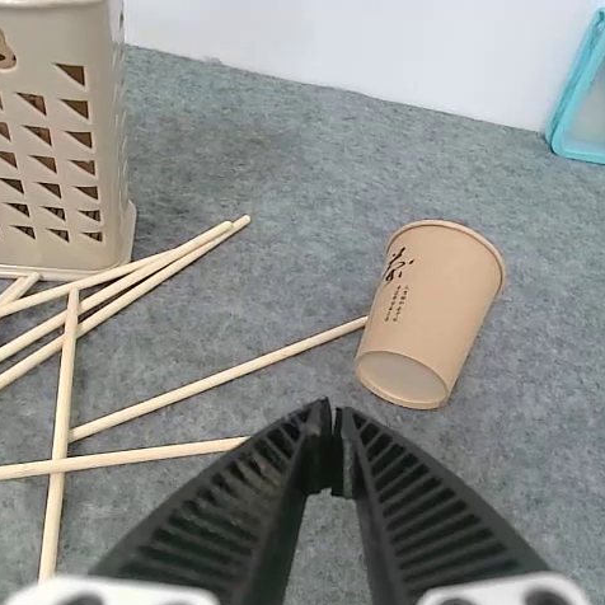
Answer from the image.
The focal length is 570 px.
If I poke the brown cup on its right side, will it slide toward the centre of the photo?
yes
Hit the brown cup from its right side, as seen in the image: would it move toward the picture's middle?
yes
